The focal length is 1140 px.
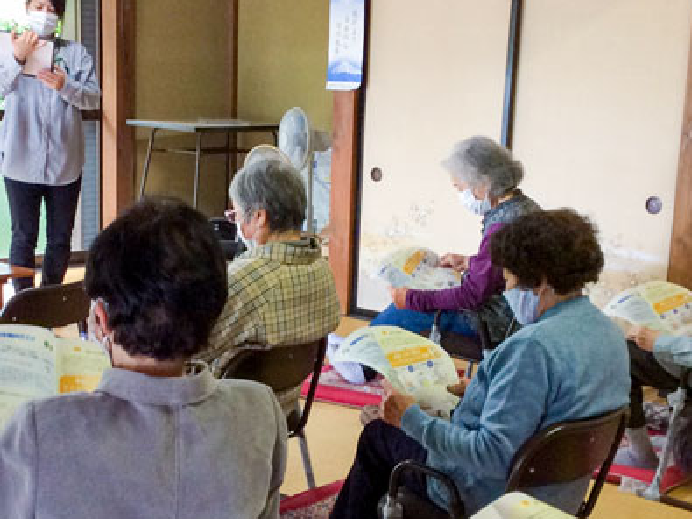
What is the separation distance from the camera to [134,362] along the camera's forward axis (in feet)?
5.45

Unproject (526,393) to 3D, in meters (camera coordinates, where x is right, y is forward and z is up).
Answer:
(0.40, 2.55, -0.30)

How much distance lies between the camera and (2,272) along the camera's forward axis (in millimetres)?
5272

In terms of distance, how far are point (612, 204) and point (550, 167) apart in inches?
14.1

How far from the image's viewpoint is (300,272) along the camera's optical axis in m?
3.13

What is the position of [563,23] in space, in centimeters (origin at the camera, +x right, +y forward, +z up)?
(101, 544, 110)

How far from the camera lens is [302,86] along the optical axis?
24.8ft

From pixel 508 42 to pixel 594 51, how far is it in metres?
0.45

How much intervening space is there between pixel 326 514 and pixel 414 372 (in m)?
0.91

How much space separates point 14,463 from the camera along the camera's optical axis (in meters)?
1.50

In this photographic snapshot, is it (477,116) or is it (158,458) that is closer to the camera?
(158,458)

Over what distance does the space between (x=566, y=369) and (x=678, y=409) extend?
162 centimetres

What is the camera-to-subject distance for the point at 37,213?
5660 mm

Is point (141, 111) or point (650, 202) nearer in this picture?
point (650, 202)

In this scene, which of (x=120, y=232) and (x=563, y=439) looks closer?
(x=120, y=232)

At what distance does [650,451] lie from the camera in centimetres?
435

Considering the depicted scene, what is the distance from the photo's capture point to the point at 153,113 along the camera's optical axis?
24.7 feet

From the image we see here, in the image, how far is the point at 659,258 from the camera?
5243mm

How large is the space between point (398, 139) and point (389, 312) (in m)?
1.37

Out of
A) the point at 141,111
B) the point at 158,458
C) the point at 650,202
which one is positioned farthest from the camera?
the point at 141,111

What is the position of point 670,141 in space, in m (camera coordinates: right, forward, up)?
(1.42, 5.15, 0.52)

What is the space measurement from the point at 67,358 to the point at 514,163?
2572 millimetres

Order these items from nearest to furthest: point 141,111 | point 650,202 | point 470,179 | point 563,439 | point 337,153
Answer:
point 563,439 → point 470,179 → point 650,202 → point 337,153 → point 141,111
